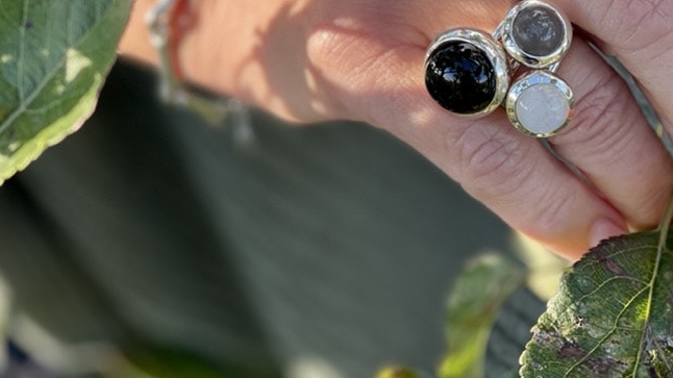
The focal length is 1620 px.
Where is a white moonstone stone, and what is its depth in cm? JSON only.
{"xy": [542, 108], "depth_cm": 31.6}
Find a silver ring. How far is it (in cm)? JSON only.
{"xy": [501, 60], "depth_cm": 31.4}
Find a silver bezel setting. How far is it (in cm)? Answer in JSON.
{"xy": [493, 57], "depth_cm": 31.2}
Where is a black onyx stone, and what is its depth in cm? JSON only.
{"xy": [460, 77], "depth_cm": 31.3}
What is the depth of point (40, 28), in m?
0.274
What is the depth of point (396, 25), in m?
0.337
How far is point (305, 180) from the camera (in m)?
0.613
